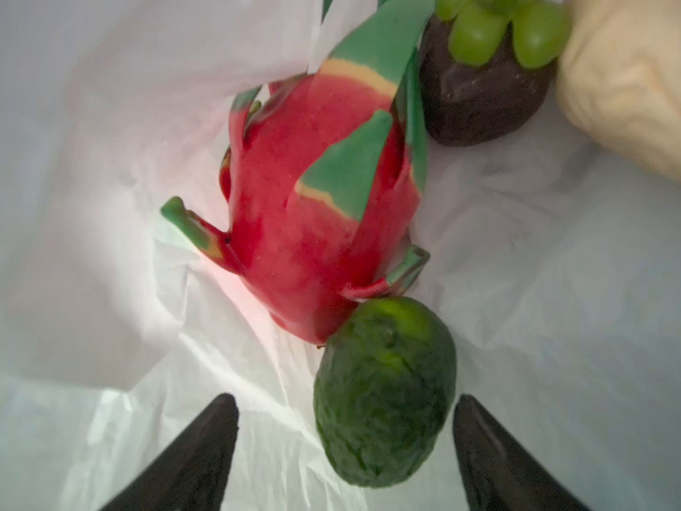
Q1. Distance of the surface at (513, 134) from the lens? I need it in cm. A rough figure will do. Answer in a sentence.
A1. From the lens, the surface at (513, 134) is about 15 cm away.

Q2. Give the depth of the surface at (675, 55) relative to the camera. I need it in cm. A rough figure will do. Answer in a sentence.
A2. Measured from the camera, the surface at (675, 55) is 7 cm away.

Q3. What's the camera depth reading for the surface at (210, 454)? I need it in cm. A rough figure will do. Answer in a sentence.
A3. The surface at (210, 454) lies at roughly 8 cm from the camera.

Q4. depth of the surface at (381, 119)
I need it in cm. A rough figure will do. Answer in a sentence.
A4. The distance from the camera to the surface at (381, 119) is 11 cm.

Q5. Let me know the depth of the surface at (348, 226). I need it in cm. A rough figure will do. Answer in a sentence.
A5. In this image, the depth of the surface at (348, 226) is roughly 11 cm.

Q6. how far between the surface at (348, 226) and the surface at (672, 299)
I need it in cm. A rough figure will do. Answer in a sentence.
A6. The actual distance between the surface at (348, 226) and the surface at (672, 299) is close to 14 cm.

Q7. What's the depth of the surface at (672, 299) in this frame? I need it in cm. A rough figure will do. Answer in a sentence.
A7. The estimated depth of the surface at (672, 299) from the camera is 12 cm.

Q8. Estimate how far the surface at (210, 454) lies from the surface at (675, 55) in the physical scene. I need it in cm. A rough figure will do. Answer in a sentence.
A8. Going straight from the surface at (675, 55) to the surface at (210, 454) covers 16 cm.

